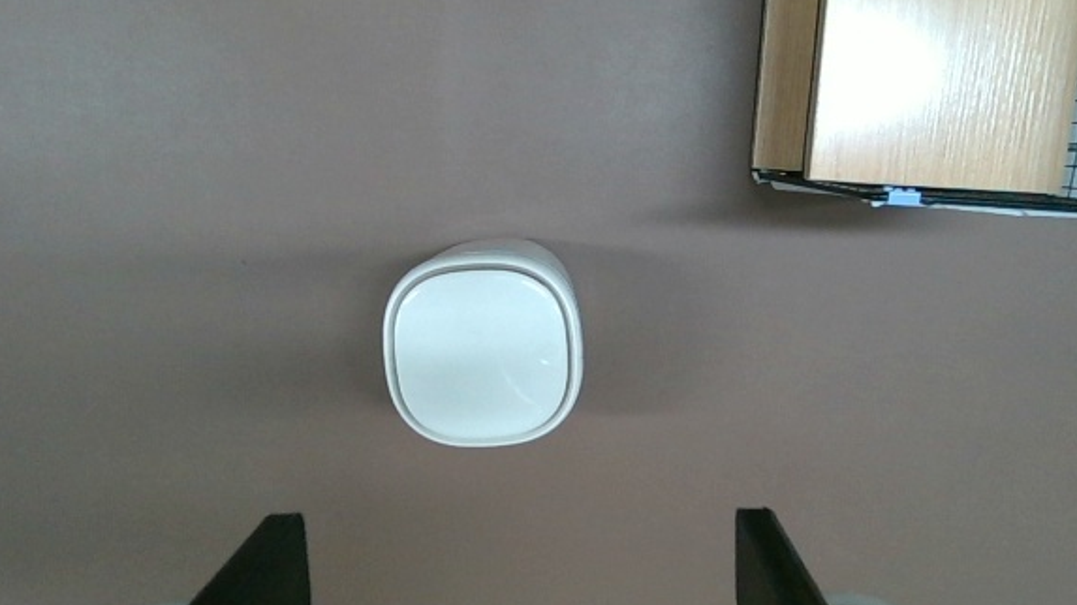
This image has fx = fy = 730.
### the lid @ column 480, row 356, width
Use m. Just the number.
0.119

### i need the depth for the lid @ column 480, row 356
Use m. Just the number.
0.484

